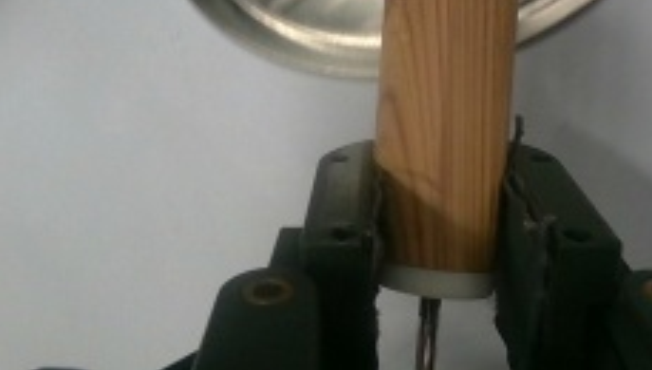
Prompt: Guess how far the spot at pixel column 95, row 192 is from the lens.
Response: 0.169 metres

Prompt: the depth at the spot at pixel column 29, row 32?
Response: 0.186 metres

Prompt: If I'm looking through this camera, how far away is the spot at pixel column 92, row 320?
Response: 0.163 metres

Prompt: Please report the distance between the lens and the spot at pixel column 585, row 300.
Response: 0.072 metres

